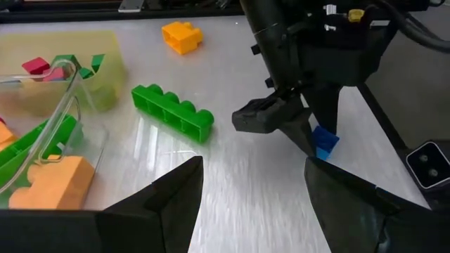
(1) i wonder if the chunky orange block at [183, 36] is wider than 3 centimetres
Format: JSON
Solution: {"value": true}
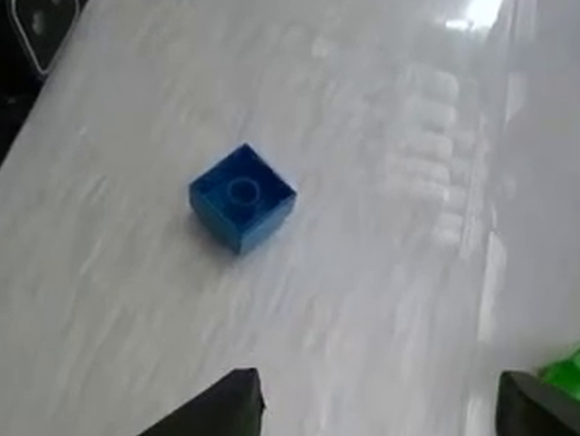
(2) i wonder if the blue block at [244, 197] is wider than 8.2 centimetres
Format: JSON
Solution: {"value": false}
